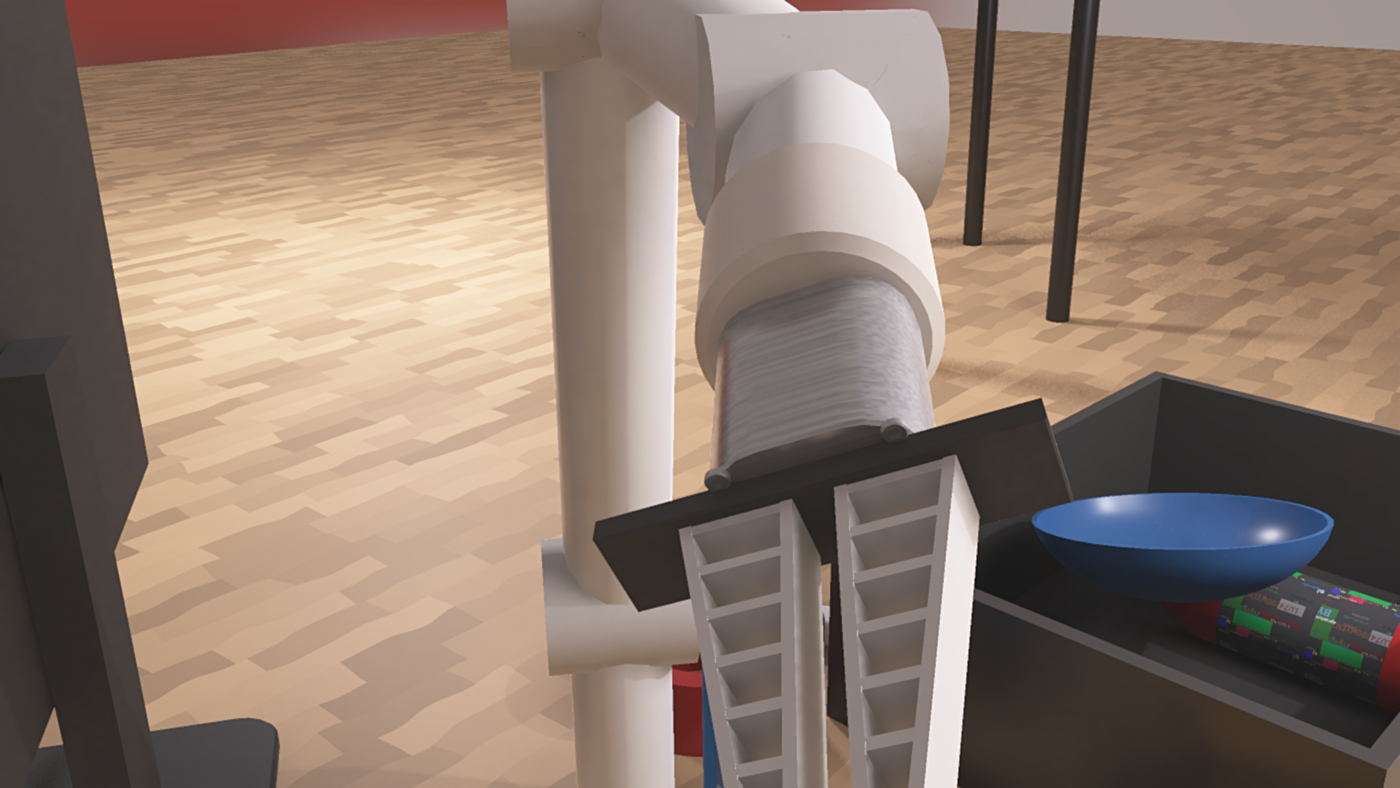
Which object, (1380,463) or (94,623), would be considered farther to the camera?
(1380,463)

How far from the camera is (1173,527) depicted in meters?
0.843

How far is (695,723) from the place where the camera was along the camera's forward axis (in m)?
0.721

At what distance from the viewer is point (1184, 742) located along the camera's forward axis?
1.938ft

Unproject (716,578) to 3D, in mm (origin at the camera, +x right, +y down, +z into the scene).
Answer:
(3, 33, 221)

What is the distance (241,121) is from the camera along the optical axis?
3133mm

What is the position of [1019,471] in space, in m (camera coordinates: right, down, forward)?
(0.056, 0.014, 0.220)

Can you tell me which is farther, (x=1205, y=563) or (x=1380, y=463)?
(x=1380, y=463)

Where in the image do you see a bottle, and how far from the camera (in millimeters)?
[1309, 634], 762 millimeters

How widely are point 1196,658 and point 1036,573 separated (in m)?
0.126

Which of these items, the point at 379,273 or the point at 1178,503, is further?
the point at 379,273

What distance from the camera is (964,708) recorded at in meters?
0.684

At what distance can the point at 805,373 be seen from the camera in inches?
9.44

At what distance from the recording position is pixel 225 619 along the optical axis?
2.890 ft

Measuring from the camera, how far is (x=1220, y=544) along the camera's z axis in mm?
820

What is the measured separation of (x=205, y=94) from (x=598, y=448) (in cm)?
357.8

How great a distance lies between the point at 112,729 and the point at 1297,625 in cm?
66.7

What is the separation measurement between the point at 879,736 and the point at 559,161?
10.93 inches
